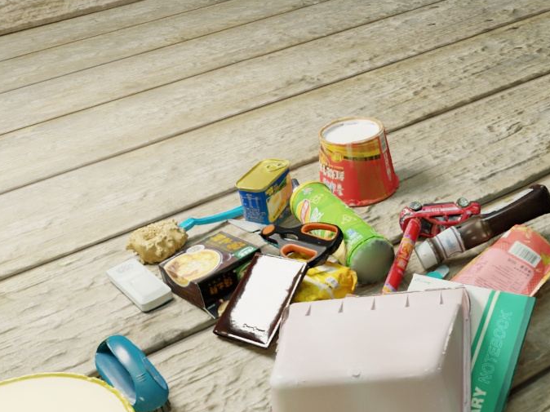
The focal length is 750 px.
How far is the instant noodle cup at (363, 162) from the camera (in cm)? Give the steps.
Opposite edges: (358, 117), (358, 206)
Actual span across the line of sight ≈ 14.8 cm
Apparent span = 206 - 117 = 89 px
Distance = focal length × actual span / apparent span = 750 × 14.8 / 89 = 124.7 cm
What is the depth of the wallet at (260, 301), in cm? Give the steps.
Opposite edges: (283, 256), (241, 341)
Actual span across the line of sight ≈ 12.1 cm
Apparent span = √((283 - 241)² + (341 - 256)²) = 95 px
Distance = focal length × actual span / apparent span = 750 × 12.1 / 95 = 95.5 cm
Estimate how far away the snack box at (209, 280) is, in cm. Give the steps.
Opposite edges: (227, 234), (186, 300)
Actual span across the line of sight ≈ 11.1 cm
Apparent span = √((227 - 186)² + (300 - 234)²) = 78 px
Distance = focal length × actual span / apparent span = 750 × 11.1 / 78 = 106.7 cm
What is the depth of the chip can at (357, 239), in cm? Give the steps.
Opposite edges: (298, 186), (386, 276)
Actual span across the line of sight ≈ 18.2 cm
Apparent span = √((386 - 298)² + (276 - 186)²) = 126 px
Distance = focal length × actual span / apparent span = 750 × 18.2 / 126 = 108.3 cm
